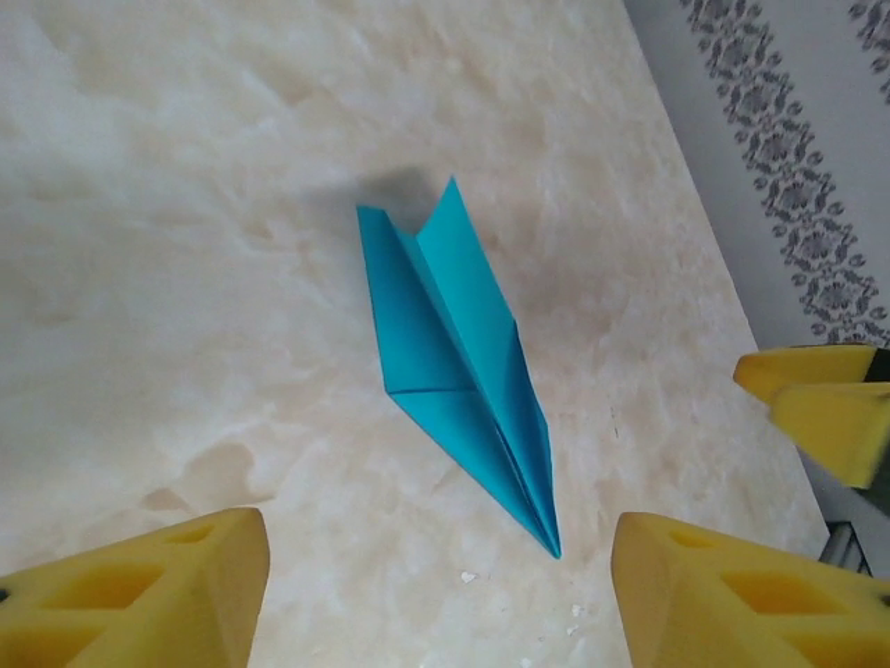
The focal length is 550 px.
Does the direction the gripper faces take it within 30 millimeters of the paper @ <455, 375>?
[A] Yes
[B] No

[B]

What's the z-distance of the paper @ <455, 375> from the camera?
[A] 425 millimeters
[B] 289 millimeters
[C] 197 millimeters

[B]

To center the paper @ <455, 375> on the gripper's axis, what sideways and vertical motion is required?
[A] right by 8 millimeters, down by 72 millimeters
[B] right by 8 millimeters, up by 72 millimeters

[A]

